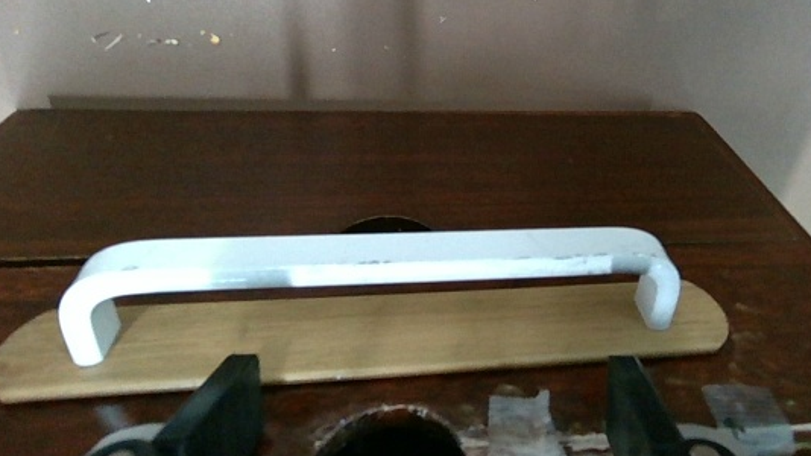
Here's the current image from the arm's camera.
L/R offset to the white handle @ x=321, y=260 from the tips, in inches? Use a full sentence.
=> Taken left-right from the claw, the white handle @ x=321, y=260 is located 1.1 in left.
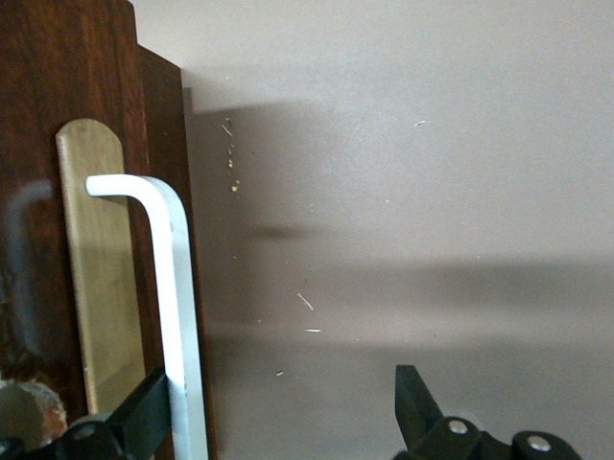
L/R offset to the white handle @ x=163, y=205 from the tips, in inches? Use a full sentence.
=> Taken left-right from the claw, the white handle @ x=163, y=205 is located 1.7 in left.
